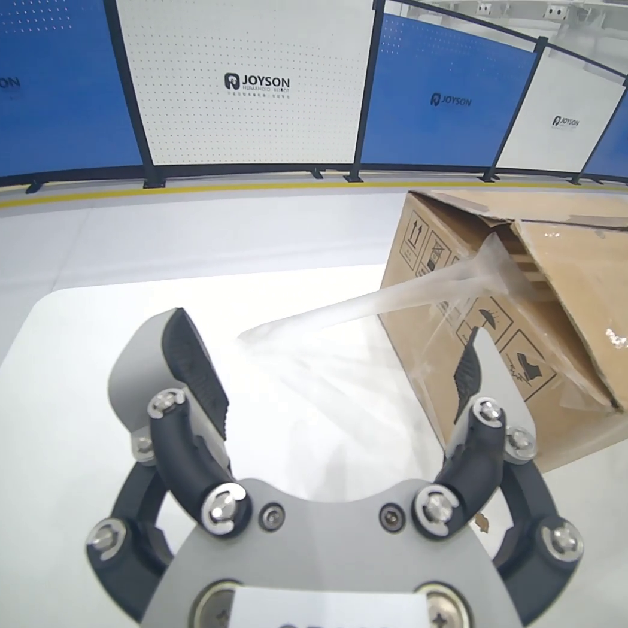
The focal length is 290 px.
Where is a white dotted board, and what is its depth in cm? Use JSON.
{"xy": [184, 46], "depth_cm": 150.4}
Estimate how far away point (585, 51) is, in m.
2.386
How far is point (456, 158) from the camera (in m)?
2.577
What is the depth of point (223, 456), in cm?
9.0
